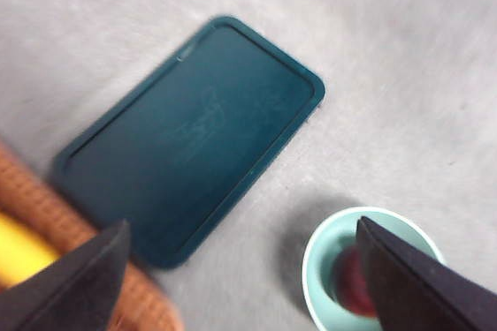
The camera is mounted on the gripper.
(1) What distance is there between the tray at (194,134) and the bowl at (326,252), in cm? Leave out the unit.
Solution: 17.4
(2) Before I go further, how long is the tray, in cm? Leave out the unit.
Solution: 26.7
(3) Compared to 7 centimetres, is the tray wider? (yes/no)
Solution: Yes.
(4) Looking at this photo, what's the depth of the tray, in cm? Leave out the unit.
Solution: 41.7
